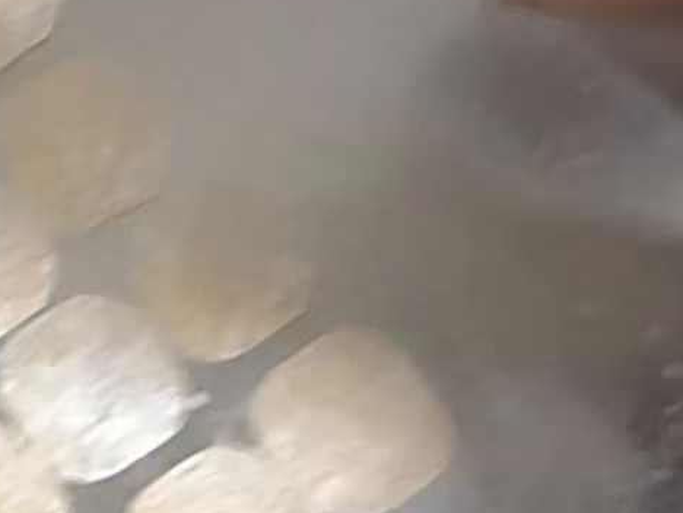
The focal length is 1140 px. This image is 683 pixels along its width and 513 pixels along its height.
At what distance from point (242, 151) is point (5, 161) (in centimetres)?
11.6

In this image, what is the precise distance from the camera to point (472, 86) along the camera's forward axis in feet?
1.864

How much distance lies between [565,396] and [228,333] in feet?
0.520

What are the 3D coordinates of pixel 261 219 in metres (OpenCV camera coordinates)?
(-0.038, -0.017, 0.546)

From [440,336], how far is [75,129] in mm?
204

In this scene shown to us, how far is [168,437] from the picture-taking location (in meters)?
0.524

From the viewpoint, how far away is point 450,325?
1.746 ft

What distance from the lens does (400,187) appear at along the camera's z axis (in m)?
0.546

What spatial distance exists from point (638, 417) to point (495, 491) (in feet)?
0.242

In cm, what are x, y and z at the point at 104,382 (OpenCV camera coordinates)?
(-11.1, 5.9, 53.0)

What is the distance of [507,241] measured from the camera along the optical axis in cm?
54.1

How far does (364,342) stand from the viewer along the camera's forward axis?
53.0 centimetres

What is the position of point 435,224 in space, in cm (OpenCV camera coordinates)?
(4.5, -1.5, 54.2)

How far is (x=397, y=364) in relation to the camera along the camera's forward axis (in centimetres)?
52.9

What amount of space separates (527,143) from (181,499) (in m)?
0.235

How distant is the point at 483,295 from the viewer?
534 millimetres

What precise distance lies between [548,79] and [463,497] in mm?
206

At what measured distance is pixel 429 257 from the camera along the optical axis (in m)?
0.538
